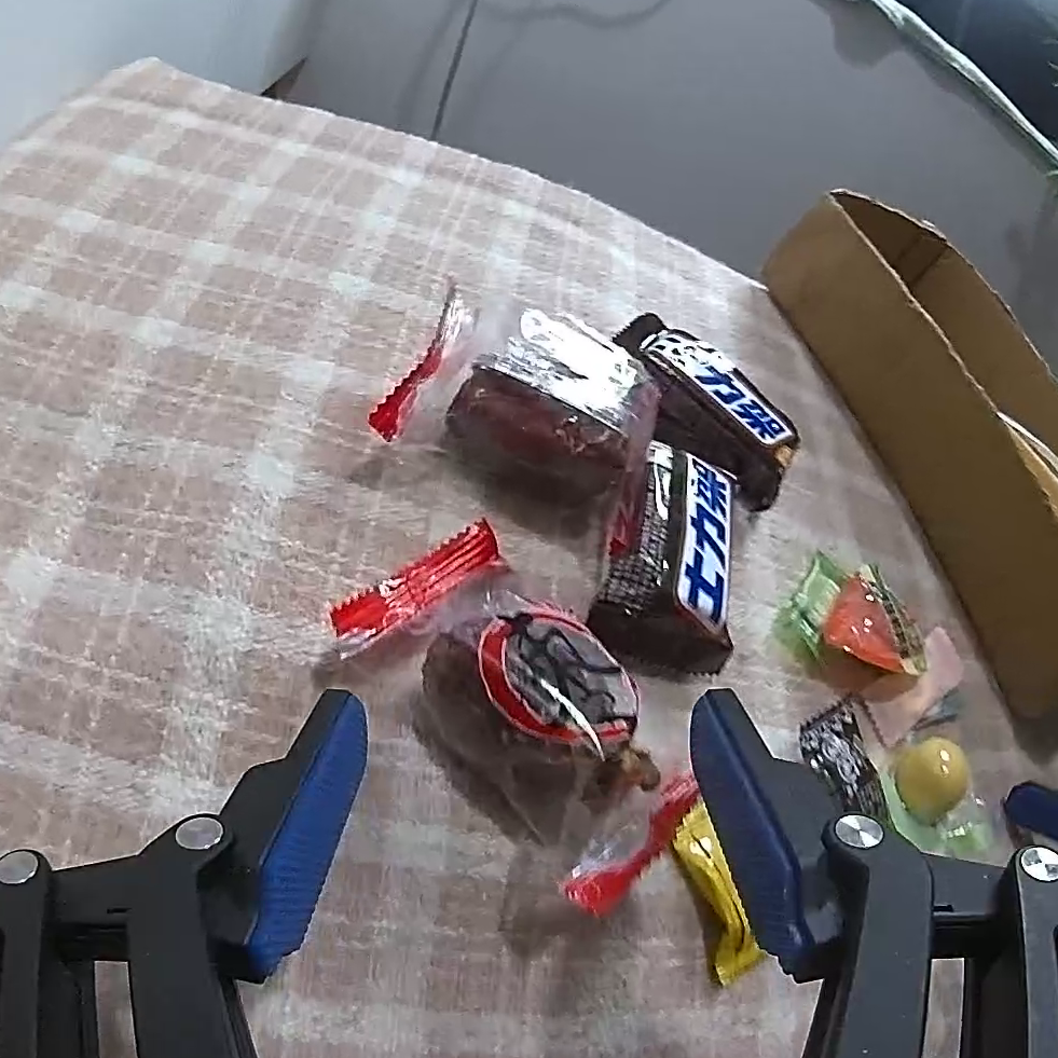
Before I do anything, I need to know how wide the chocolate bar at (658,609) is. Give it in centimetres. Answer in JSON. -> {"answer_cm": 3.2}
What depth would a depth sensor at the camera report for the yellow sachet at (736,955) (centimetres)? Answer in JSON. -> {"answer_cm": 12.6}
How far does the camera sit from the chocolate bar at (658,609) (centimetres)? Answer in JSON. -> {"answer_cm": 15.6}
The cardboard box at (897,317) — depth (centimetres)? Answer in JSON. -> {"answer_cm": 23.4}
